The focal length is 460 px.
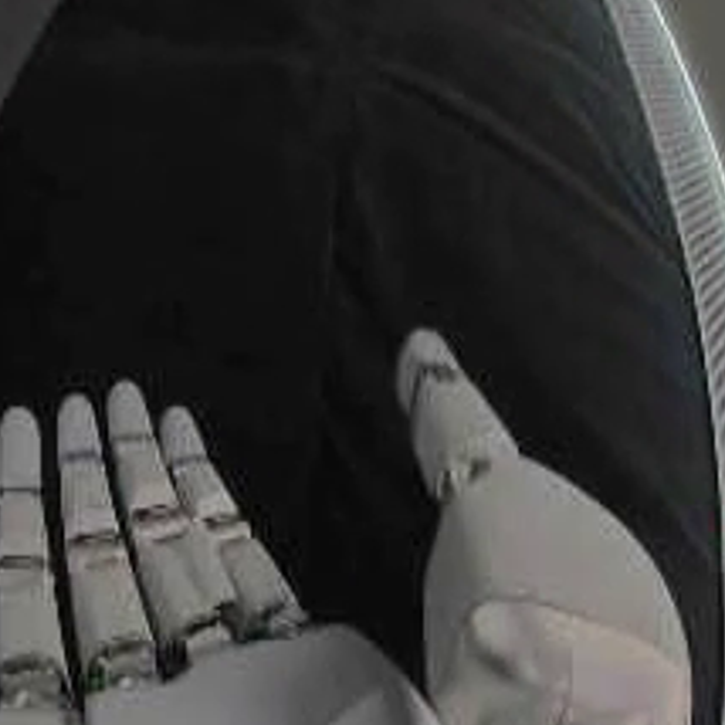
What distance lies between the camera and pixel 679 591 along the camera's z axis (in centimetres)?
93.4

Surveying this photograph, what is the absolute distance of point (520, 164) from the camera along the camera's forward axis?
1.044 metres

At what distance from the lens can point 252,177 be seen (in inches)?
29.08

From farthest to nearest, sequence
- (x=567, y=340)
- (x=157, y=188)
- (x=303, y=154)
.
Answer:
(x=567, y=340), (x=303, y=154), (x=157, y=188)

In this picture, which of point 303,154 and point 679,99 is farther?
point 679,99

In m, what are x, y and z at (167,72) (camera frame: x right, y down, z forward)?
(-0.352, -0.435, 0.726)

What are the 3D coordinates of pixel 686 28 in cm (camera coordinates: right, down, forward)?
(125.8, -100.3, 133.0)

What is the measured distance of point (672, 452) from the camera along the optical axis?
1025 mm

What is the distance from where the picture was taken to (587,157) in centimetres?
119.5

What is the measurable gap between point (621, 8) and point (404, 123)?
1.512m

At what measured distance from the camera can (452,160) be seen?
94.7 centimetres

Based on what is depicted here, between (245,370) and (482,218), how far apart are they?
574mm

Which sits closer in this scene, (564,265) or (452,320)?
(452,320)

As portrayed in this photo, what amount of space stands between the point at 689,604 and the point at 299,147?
4.119 feet

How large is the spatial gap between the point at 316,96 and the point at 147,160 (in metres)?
0.356

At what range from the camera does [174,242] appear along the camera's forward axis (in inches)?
25.80

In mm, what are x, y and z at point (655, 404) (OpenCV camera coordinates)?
(752, 85, 1038)

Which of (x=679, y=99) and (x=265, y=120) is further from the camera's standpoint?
(x=679, y=99)

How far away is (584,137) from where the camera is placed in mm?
1220

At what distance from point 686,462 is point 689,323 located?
374 millimetres

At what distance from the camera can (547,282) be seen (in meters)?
0.970

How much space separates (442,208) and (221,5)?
1.908ft

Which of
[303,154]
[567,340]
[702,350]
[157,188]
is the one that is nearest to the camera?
[157,188]
